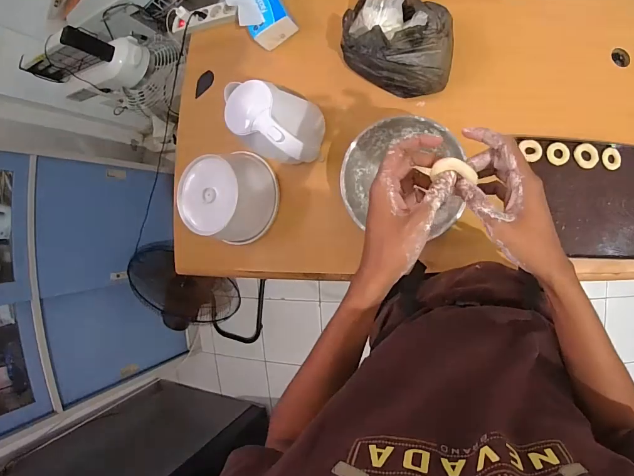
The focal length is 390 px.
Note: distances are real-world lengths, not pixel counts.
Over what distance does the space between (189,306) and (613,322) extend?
1743 millimetres

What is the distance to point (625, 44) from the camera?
0.574 m

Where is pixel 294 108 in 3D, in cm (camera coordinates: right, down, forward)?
(-5.0, -24.3, 70.6)

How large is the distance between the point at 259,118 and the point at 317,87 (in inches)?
10.11

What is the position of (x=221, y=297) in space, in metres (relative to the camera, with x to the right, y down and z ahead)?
(-0.435, 0.258, 1.689)

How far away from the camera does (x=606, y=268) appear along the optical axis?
2.029 ft

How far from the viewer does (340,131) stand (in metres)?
0.820

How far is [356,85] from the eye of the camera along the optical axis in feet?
2.682

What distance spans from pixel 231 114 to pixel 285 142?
128 mm

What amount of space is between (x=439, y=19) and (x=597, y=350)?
635 mm

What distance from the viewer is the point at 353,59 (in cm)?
75.3

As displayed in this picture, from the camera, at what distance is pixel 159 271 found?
1456 millimetres

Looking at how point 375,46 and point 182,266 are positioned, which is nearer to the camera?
point 375,46

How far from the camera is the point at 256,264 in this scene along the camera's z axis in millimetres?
912

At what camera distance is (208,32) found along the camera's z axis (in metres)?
0.903

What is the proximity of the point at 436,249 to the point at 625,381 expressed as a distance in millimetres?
489

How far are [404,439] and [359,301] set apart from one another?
154mm

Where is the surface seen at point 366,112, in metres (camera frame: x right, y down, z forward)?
(0.100, -0.274, 0.810)

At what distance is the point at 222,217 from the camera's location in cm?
78.7

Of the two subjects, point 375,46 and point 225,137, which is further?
point 225,137

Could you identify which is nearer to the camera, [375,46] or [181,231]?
[375,46]
